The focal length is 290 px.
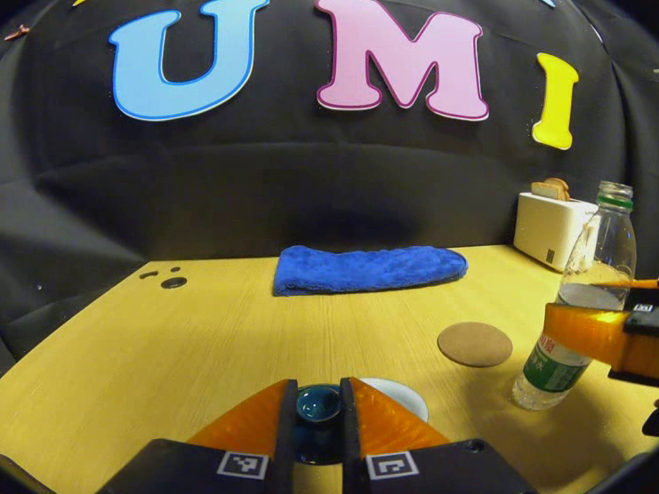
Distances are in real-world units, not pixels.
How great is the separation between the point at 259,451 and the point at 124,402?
0.827 ft

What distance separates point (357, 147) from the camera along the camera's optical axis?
1.734ft

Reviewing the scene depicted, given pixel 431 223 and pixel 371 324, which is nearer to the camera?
pixel 371 324

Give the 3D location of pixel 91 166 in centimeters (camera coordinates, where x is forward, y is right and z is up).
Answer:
(45.5, -53.0, 21.1)

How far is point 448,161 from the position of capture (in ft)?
1.804

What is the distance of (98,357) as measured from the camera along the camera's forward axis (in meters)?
0.264

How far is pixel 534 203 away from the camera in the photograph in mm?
543

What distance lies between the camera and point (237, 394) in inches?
9.62

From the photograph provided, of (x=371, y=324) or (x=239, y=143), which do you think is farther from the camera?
(x=239, y=143)

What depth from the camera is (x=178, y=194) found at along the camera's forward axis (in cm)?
54.1

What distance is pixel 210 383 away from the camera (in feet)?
0.842

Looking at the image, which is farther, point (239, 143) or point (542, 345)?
point (239, 143)

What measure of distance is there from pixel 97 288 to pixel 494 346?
2.864 feet

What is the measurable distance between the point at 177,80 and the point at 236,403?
0.599m

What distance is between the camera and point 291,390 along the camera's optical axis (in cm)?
11.9

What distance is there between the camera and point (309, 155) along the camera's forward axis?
0.530 m

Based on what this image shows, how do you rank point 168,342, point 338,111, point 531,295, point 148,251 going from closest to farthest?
1. point 168,342
2. point 531,295
3. point 338,111
4. point 148,251

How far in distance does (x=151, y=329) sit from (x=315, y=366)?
0.859 ft

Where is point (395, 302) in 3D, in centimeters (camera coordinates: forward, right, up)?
(44.1, 10.4, -9.9)

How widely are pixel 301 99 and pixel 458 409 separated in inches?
22.70

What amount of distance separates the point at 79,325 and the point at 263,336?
13.35 inches

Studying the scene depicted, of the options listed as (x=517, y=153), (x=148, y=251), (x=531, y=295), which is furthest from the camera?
(x=148, y=251)

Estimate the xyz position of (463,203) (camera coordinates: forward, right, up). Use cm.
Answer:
(60.0, 30.6, 11.4)
